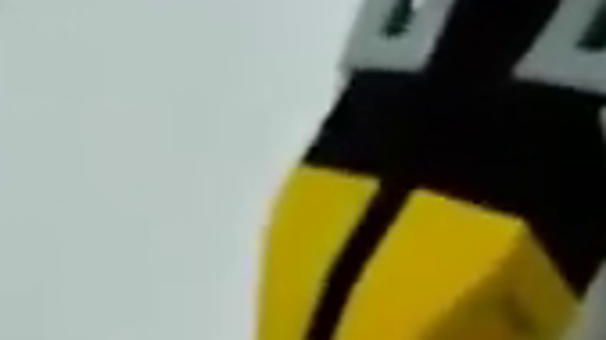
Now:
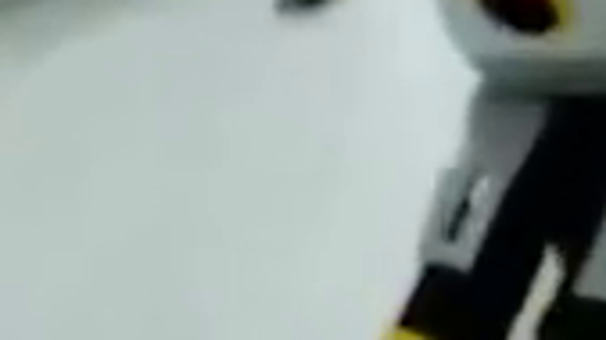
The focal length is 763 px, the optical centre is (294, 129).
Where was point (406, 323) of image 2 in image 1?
moved
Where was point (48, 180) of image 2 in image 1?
out of view
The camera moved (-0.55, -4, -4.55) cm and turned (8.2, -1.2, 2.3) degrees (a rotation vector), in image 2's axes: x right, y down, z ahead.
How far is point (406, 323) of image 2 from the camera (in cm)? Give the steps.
Match in image 1: it moved, so can't triangulate
Depth by eye: about 21.2 cm
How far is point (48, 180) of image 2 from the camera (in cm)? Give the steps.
Match in image 1: out of view, so can't triangulate
Depth by eye: about 41.5 cm
